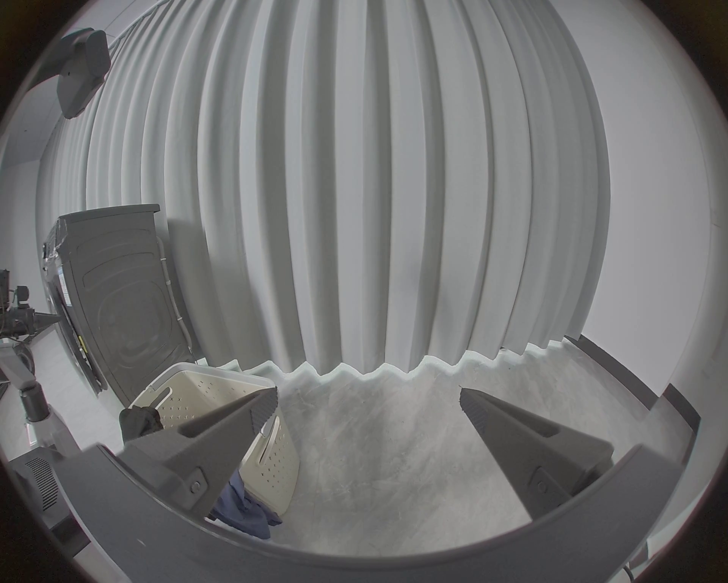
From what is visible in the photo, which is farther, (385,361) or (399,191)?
(385,361)

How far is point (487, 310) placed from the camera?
83.1cm

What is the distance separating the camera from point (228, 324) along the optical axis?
755 millimetres

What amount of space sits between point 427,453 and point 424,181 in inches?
35.44

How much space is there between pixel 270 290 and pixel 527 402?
1.170 m

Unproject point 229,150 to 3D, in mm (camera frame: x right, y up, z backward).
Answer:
(-530, 552, -576)

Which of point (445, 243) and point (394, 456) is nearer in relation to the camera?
point (394, 456)

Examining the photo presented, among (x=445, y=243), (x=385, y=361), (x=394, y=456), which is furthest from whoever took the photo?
(x=385, y=361)

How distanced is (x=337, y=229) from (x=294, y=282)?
0.278m

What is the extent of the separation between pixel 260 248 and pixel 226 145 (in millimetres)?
458

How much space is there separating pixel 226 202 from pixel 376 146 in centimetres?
60.3

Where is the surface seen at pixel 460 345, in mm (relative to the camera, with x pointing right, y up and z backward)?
(441, -250, -833)

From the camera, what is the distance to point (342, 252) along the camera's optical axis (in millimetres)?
737

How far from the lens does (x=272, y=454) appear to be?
0.314 m

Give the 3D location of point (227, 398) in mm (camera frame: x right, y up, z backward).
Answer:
(-393, -308, -451)

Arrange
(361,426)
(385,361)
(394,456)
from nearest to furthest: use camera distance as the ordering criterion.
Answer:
(394,456) → (361,426) → (385,361)

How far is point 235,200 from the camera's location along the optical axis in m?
0.661

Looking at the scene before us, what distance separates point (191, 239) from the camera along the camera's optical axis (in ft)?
2.182

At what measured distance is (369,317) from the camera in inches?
30.50

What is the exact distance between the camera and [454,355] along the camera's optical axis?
85.5 centimetres

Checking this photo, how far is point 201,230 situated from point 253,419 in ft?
3.146

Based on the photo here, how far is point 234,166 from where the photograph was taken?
61.3 centimetres

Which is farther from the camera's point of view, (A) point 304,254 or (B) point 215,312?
(B) point 215,312
